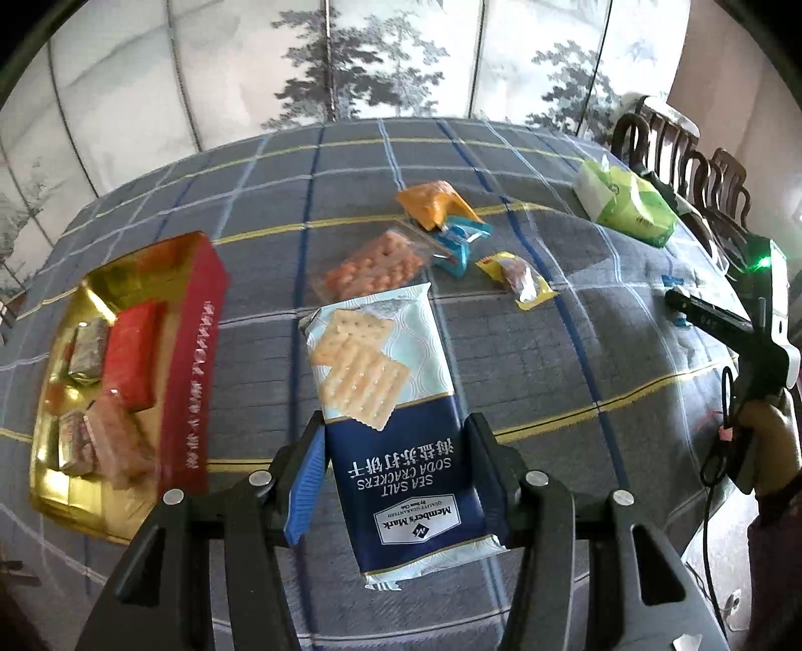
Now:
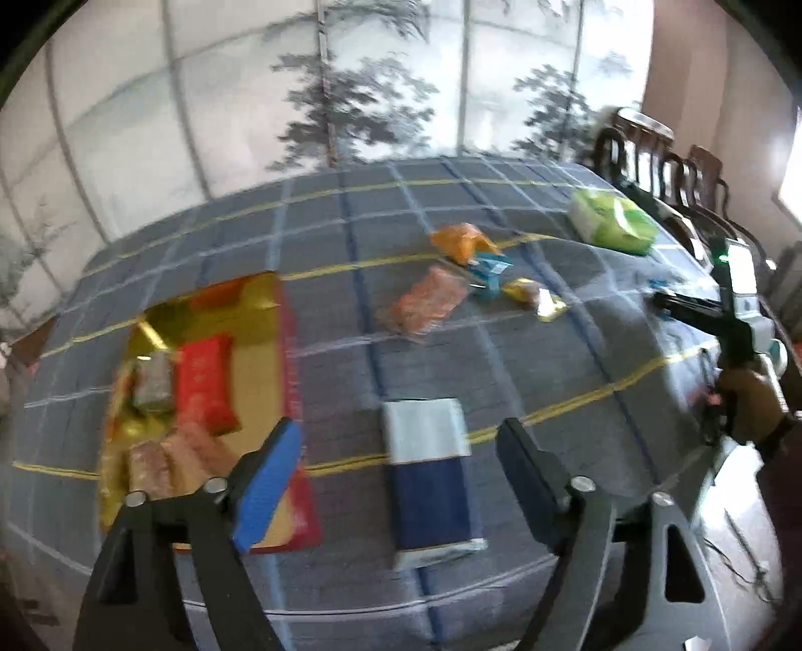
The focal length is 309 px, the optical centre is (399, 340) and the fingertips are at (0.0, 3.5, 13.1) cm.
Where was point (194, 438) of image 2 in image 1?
[105, 413]
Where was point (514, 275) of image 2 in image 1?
[494, 247]
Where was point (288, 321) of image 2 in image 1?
[215, 289]
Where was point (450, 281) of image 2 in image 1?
[406, 248]
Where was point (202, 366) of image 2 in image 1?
[128, 335]
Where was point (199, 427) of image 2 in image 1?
[113, 401]
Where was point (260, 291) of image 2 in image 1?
[192, 253]
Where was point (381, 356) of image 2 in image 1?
[303, 336]
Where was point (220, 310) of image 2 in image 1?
[158, 275]
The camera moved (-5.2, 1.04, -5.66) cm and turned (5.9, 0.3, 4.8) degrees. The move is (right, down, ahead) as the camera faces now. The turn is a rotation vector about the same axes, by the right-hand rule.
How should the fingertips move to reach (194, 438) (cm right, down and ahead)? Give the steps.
In image 1: (105, 413)
Lens distortion: too large to triangulate
Estimated depth ≈ 19.3 cm
Right of the camera ≈ -16.0 cm
Down from the camera ≈ 7.7 cm
Offset = (right, down, depth) − fingertips = (-16.0, 7.7, 19.3) − (0.0, 3.5, 13.1) = (-16.0, 4.2, 6.2) cm
Between the fingers? no
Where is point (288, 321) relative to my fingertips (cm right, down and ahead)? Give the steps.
In image 1: (215, 289)
Lens distortion: too large to triangulate
Estimated depth ≈ 26.4 cm
Right of the camera ≈ -9.9 cm
Down from the camera ≈ -1.7 cm
Offset = (right, down, depth) − fingertips = (-9.9, -1.7, 26.4) − (0.0, 3.5, 13.1) = (-9.9, -5.2, 13.3) cm
Between the fingers? no
